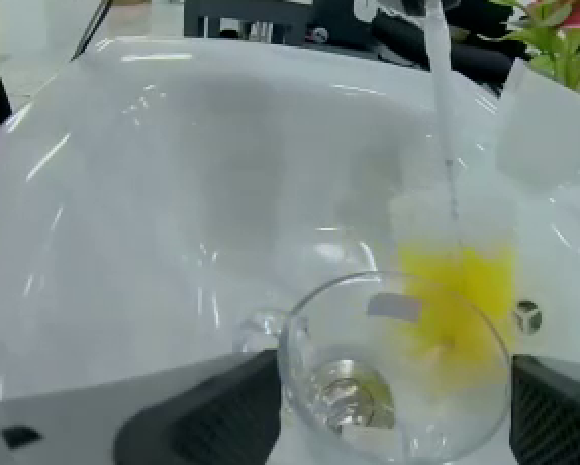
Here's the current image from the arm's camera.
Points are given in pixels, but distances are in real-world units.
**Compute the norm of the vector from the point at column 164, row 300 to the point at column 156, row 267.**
20 millimetres

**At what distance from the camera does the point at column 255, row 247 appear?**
213 millimetres

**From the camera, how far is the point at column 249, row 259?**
209 millimetres

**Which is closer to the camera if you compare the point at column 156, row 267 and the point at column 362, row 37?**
The point at column 156, row 267

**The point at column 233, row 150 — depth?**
226 millimetres

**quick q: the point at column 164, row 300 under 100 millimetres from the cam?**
Nope

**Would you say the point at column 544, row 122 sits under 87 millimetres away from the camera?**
Nope

